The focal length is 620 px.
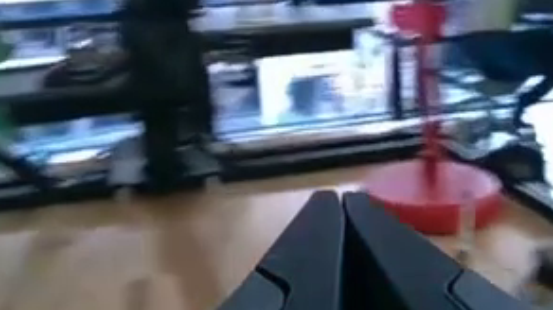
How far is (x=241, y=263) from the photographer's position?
0.569 meters

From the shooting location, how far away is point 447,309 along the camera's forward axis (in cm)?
6.7

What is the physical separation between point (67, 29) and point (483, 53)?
2.220 meters

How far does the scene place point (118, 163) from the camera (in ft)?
2.613

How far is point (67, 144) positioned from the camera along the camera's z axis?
95.0cm

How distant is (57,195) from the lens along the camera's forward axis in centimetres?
74.3

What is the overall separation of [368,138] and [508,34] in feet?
6.414

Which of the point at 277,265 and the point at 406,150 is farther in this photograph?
the point at 406,150

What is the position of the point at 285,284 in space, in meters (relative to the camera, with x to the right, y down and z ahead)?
(0.001, 0.015, 0.072)

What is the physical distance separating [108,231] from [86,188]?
114 mm

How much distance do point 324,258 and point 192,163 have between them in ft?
2.277

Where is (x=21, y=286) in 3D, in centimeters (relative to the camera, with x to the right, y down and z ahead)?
(-22.4, 11.5, 55.4)

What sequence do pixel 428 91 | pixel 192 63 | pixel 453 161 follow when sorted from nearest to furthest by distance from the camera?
pixel 192 63
pixel 428 91
pixel 453 161

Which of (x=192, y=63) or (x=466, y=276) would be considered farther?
(x=192, y=63)

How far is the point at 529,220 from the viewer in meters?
0.608

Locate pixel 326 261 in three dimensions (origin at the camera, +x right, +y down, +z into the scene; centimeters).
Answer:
(0.6, 1.3, 7.7)

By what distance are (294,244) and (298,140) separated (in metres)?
0.778

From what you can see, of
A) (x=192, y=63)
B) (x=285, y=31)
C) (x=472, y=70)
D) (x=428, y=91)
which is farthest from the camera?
(x=472, y=70)

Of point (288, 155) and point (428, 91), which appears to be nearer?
point (428, 91)

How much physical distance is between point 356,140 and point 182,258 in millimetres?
348

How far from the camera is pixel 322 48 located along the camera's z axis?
121.2cm

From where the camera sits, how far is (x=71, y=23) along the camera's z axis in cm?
337.9

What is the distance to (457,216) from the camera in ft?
1.941
